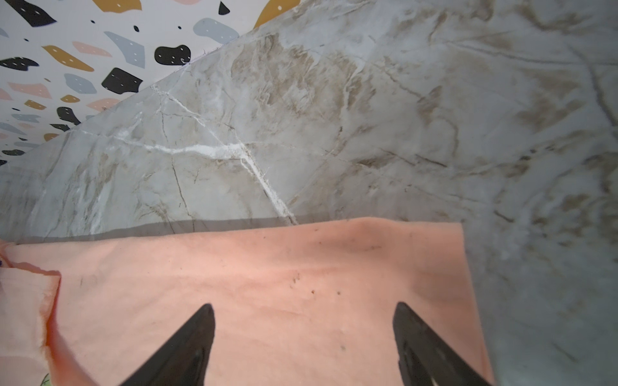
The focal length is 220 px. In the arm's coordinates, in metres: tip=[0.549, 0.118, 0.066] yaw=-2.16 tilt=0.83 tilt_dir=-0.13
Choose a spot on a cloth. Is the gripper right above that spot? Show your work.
Cloth: at (303, 288)
Spot straight below the gripper: (332, 297)
Offset right in the picture: about -0.019 m
Offset up in the picture: about 0.003 m
Picture right, in the arm's axes = (cos(yaw), sin(yaw)) = (cos(-2.16), sin(-2.16)) = (-0.556, -0.831)
Picture up, in the arm's axes = (-sin(yaw), cos(yaw)) = (0.831, -0.556)
Move = offset right * picture right + offset up * picture up = -0.019 * (-0.556, -0.831) + 0.003 * (0.831, -0.556) = (0.013, 0.014) m
Target = tip + move = (0.549, 0.118) + (0.013, 0.014) = (0.562, 0.132) m
Length of the move = sqrt(0.013^2 + 0.014^2) = 0.019 m
Lined up (within 0.02 m)? 0.019 < 0.02, so yes
